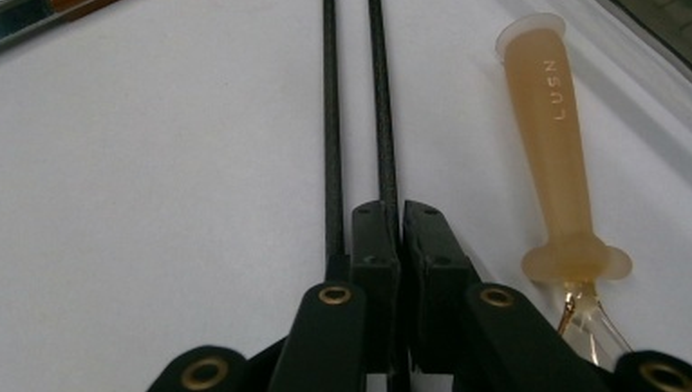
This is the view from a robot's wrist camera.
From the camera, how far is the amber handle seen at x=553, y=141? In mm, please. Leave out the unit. 111
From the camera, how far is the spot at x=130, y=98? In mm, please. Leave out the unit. 136
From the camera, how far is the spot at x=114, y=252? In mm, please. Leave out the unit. 115
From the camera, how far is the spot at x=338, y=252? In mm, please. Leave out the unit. 97
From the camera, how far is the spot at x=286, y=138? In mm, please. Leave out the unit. 127
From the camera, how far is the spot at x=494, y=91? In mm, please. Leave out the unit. 129
